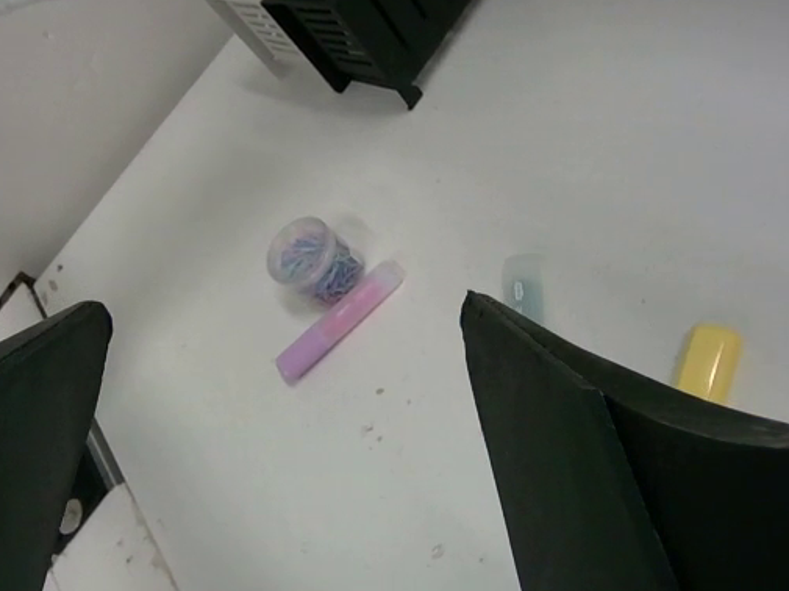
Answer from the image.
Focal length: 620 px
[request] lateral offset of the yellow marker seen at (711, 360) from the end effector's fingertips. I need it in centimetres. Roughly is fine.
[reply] Right 21cm
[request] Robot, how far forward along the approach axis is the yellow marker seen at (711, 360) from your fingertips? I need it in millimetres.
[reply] Approx. 65mm
